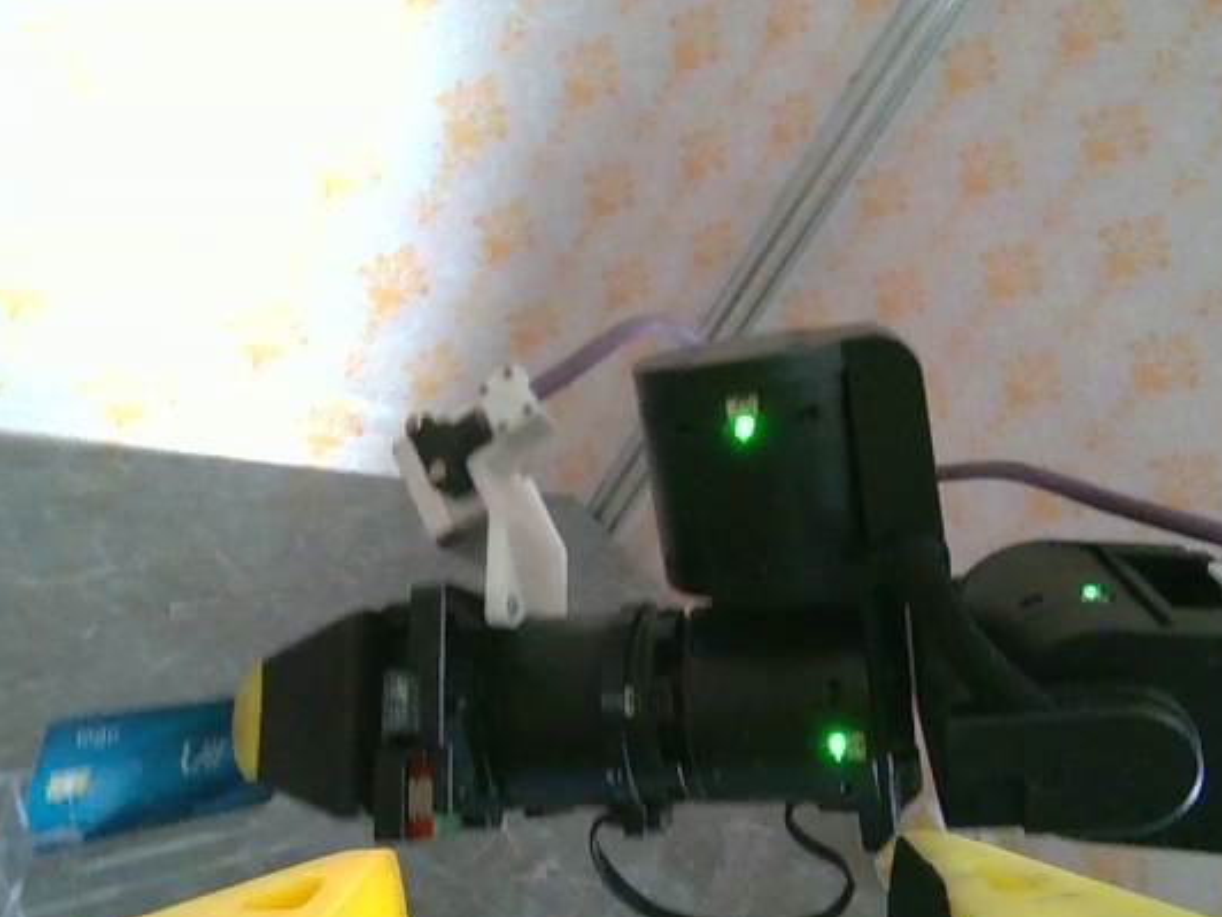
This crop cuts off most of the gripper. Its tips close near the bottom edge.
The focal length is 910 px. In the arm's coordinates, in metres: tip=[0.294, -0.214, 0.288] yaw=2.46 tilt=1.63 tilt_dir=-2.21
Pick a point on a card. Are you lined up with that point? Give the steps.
Card: pixel (129, 768)
Spot straight below the gripper: below the image
Gap right in the image ≈ -0.088 m
Gap up in the image ≈ 0.156 m
Image right, in the arm's axes = (cos(yaw), sin(yaw)) = (cos(2.46), sin(2.46)) = (-0.777, 0.630)
Image up, in the arm's axes = (-sin(yaw), cos(yaw)) = (-0.630, -0.777)
Move = gap right * image right + gap up * image up = -0.088 * (-0.777, 0.630) + 0.156 * (-0.630, -0.777) = (-0.030, -0.177) m
Goal = tip + move = (0.294, -0.214) + (-0.030, -0.177) = (0.264, -0.391) m
Distance to move = sqrt((-0.030)^2 + (-0.177)^2) = 0.180 m
Lined up (within 0.02 m)? 0.180 >= 0.02, so no
